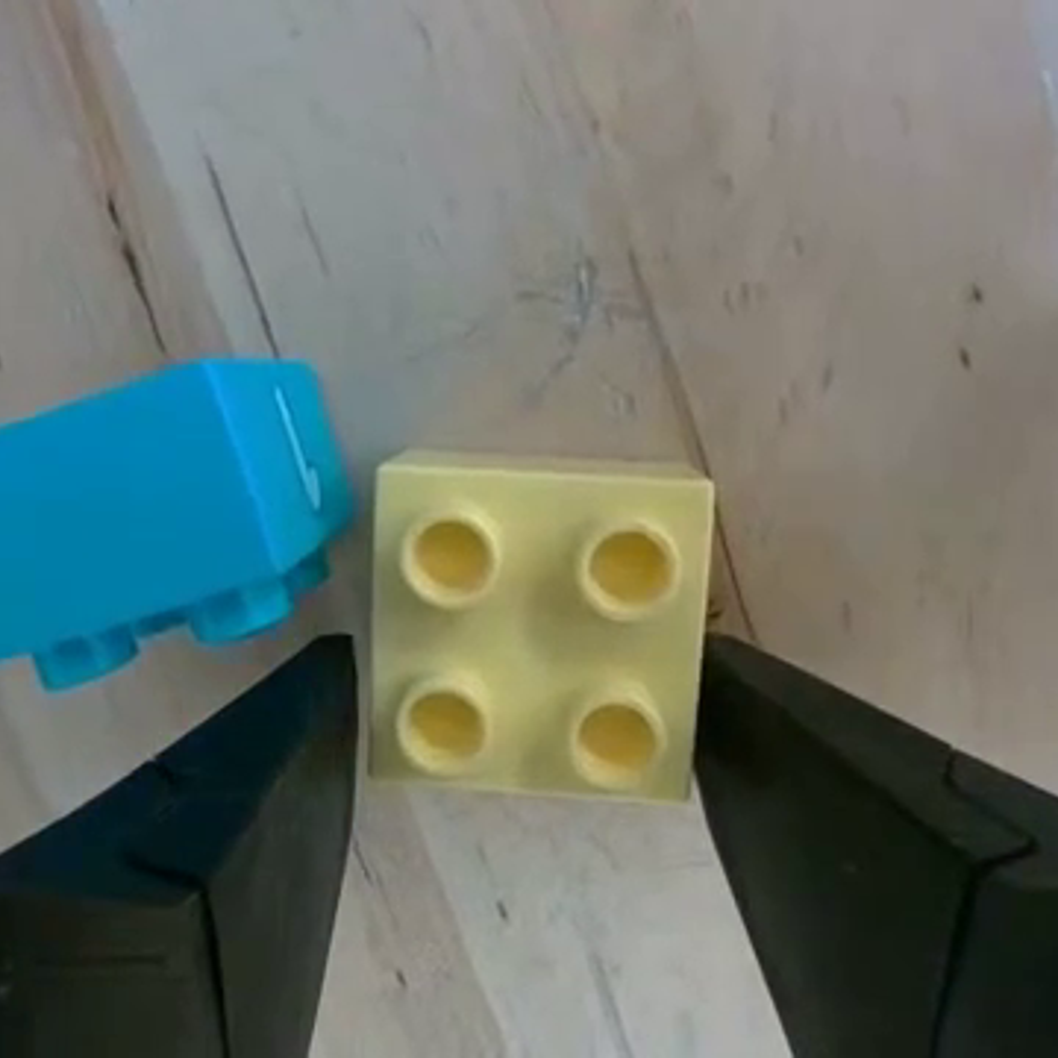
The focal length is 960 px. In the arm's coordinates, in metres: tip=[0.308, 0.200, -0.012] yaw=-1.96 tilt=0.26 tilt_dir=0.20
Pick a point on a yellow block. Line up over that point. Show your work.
Yellow block: at (539, 624)
Going straight down, the gripper lands at: (548, 688)
Gap right in the picture ≈ 0.001 m
Gap up in the picture ≈ 0.014 m
Picture right, in the arm's axes = (cos(yaw), sin(yaw)) = (cos(-1.96), sin(-1.96)) = (-0.379, -0.925)
Picture up, in the arm's axes = (-sin(yaw), cos(yaw)) = (0.925, -0.379)
Move = gap right × picture right + gap up × picture up = 0.001 × (-0.379, -0.925) + 0.014 × (0.925, -0.379) = (0.013, -0.006) m
Goal = tip + move = (0.308, 0.200) + (0.013, -0.006) = (0.321, 0.194) m
Distance to move = √(0.013² + (-0.006)²) = 0.014 m
Lined up before moving (within 0.02 m)? 0.014 < 0.02, so yes
